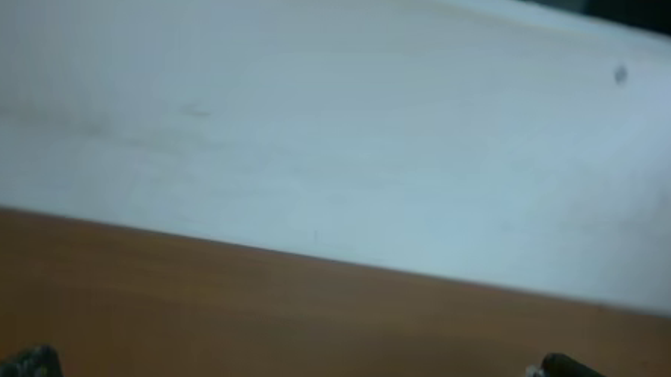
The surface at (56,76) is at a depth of 55.8 centimetres.
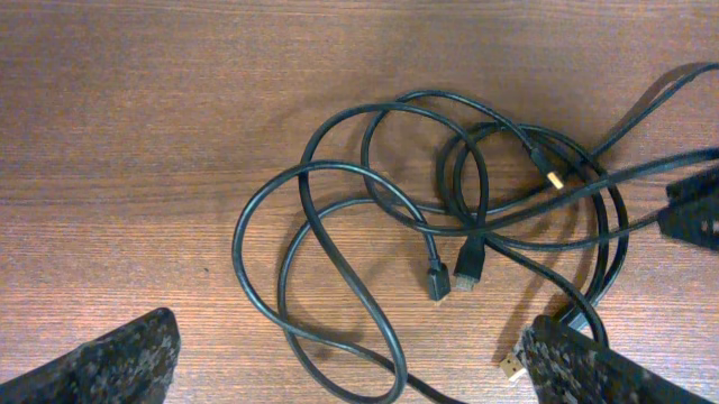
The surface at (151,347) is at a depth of 8.1 centimetres.
